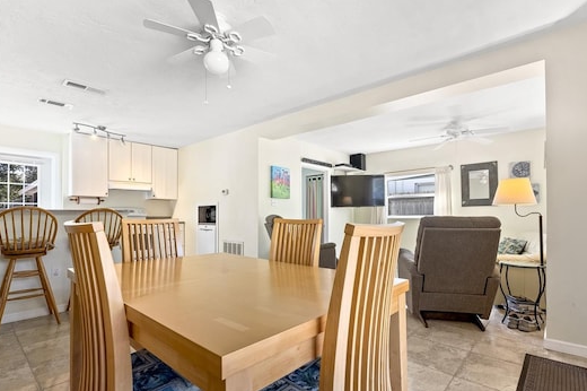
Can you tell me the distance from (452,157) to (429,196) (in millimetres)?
829

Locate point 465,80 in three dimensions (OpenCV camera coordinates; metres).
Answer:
(1.51, -1.00, 2.62)

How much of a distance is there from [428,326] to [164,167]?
17.1 feet

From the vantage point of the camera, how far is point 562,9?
6.55ft

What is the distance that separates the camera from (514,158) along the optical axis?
15.8 ft

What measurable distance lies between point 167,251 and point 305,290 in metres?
1.33

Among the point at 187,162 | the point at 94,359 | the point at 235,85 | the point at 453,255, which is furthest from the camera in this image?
the point at 187,162

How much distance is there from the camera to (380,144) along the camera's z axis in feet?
18.7

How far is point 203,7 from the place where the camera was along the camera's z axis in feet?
5.60

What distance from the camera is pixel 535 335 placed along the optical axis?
2.44 m

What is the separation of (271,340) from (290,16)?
2.06 meters

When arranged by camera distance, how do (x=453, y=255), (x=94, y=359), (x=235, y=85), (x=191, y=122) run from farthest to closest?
(x=191, y=122), (x=235, y=85), (x=453, y=255), (x=94, y=359)

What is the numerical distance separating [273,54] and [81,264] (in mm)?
2053

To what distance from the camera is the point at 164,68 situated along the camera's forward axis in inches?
110

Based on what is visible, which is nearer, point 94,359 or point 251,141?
point 94,359

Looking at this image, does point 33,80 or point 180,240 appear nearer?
point 180,240

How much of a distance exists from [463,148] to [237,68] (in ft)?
14.5

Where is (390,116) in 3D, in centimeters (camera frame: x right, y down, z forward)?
(132, -107, 411)

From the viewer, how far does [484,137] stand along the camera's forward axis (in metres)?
5.10

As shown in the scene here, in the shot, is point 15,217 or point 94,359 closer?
point 94,359

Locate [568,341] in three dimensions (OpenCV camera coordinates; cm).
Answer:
(199, 106, 211)

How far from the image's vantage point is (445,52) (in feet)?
8.20

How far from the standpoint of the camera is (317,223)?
1.95 m
